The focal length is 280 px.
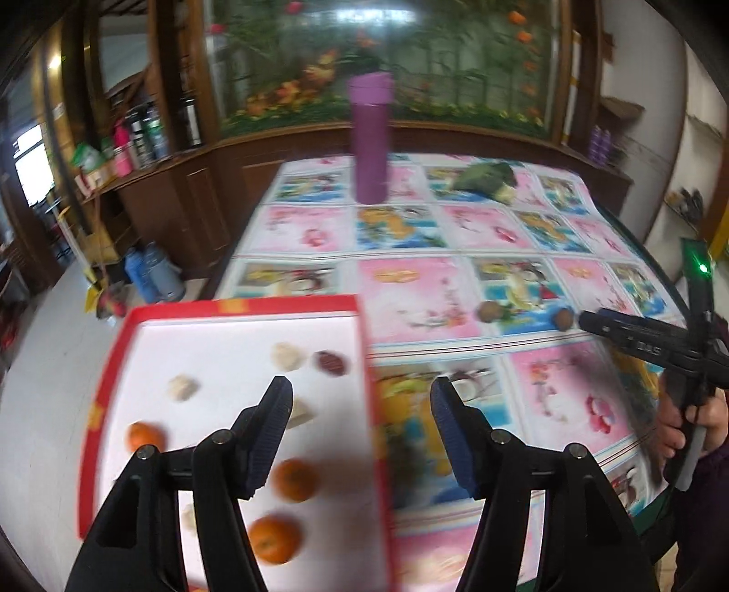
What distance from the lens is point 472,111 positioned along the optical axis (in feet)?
3.472

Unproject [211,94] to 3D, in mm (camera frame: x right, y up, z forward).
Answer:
(-717, 1019, 900)

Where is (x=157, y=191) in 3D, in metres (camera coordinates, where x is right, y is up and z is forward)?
(-1.029, 0.591, 1.048)

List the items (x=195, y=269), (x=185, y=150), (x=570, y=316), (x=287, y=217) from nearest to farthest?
(x=570, y=316), (x=287, y=217), (x=185, y=150), (x=195, y=269)

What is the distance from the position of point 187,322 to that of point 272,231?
192mm

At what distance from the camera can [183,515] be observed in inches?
5.31

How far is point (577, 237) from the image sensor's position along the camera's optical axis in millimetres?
400

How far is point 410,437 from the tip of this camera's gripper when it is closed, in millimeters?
105

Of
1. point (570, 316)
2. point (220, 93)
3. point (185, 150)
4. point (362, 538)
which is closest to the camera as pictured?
point (362, 538)

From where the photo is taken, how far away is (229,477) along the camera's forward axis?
0.060 metres

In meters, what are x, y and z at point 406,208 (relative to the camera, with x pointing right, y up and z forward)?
(0.074, 0.165, 0.442)

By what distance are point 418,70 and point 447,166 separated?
0.905 meters

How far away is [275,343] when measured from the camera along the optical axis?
253mm

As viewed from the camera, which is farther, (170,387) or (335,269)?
(335,269)

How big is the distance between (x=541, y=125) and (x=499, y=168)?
1.143 metres

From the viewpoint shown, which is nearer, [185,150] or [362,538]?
[362,538]

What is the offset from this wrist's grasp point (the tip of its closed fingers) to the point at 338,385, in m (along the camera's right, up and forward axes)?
(-0.019, -0.029, 0.098)

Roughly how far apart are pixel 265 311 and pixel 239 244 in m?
0.161

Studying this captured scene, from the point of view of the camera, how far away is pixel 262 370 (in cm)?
23.3

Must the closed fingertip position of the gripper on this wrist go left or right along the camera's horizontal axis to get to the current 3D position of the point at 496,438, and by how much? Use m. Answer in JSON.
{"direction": "right", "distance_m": 0.041}

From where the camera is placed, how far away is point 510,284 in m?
0.314

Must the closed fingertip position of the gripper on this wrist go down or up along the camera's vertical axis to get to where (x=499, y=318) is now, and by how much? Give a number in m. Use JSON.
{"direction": "up", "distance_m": 0.024}

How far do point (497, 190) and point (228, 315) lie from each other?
1.614 ft

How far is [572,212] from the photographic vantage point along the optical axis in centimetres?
46.8

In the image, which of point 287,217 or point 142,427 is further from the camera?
point 287,217

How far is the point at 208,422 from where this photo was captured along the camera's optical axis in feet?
0.636

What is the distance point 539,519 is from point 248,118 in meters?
1.576
